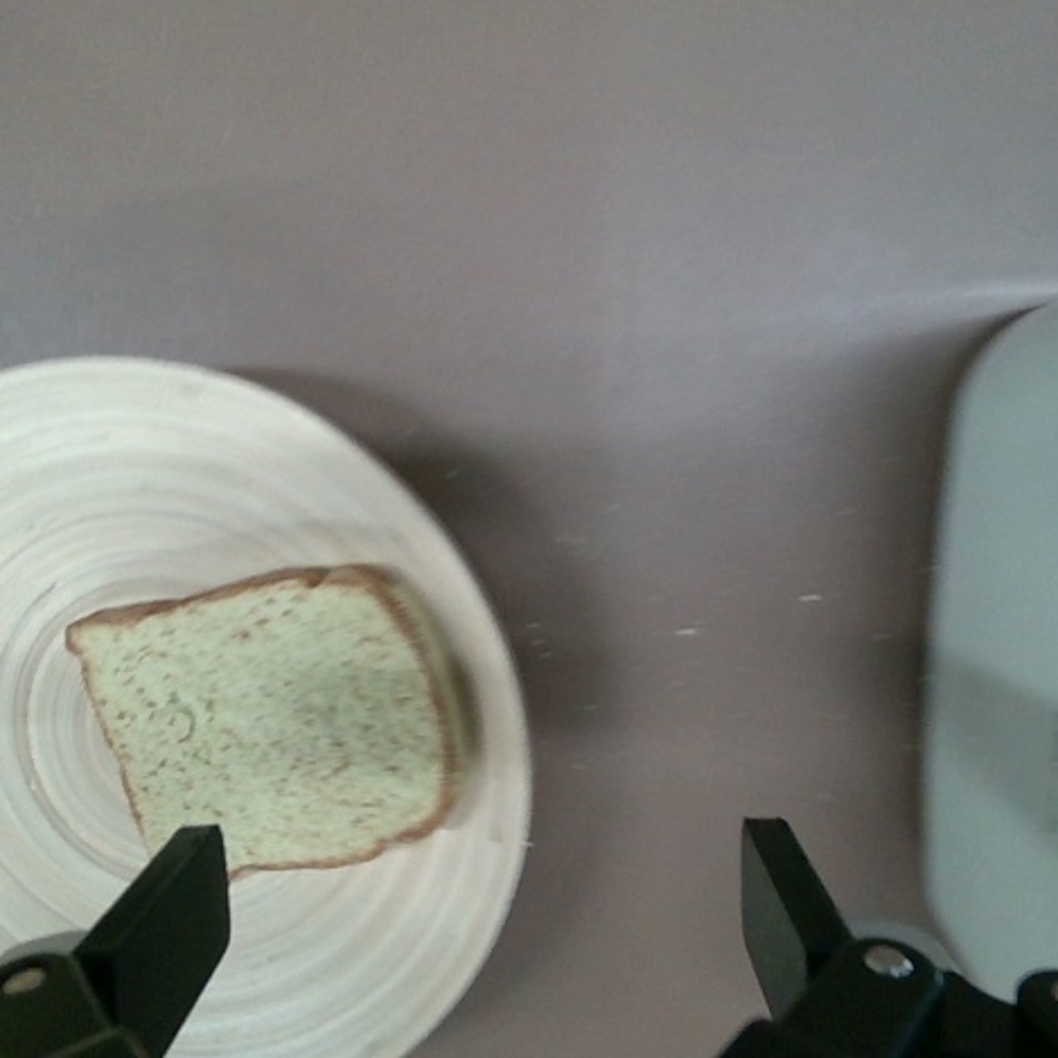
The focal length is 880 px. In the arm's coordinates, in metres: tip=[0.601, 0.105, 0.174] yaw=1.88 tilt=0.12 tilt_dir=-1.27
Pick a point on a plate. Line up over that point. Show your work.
Plate: at (53, 492)
Where the gripper would land: (564, 626)
Offset right in the image ≈ -0.191 m
Offset up in the image ≈ 0.053 m
Image right, in the arm's axes = (cos(yaw), sin(yaw)) = (cos(1.88), sin(1.88)) = (-0.304, 0.953)
Image up, in the arm's axes = (-sin(yaw), cos(yaw)) = (-0.953, -0.304)
Move = offset right × image right + offset up × image up = -0.191 × (-0.304, 0.953) + 0.053 × (-0.953, -0.304) = (0.008, -0.198) m
Target = tip + move = (0.601, 0.105) + (0.008, -0.198) = (0.609, -0.093) m
Length of the move = √(0.008² + (-0.198)²) = 0.198 m
Lined up before the move (within 0.02 m)? 0.198 ≥ 0.02, so no
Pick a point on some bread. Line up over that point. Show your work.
Bread: at (278, 707)
Where the gripper would land: (564, 626)
Offset right in the image ≈ -0.102 m
Offset up in the image ≈ -0.025 m
Image right, in the arm's axes = (cos(yaw), sin(yaw)) = (cos(1.88), sin(1.88)) = (-0.304, 0.953)
Image up, in the arm's axes = (-sin(yaw), cos(yaw)) = (-0.953, -0.304)
Move = offset right × image right + offset up × image up = -0.102 × (-0.304, 0.953) + (-0.025) × (-0.953, -0.304) = (0.055, -0.090) m
Target = tip + move = (0.601, 0.105) + (0.055, -0.090) = (0.656, 0.015) m
Length of the move = √(0.055² + (-0.090)²) = 0.105 m
Lined up before the move (within 0.02 m)? 0.105 ≥ 0.02, so no
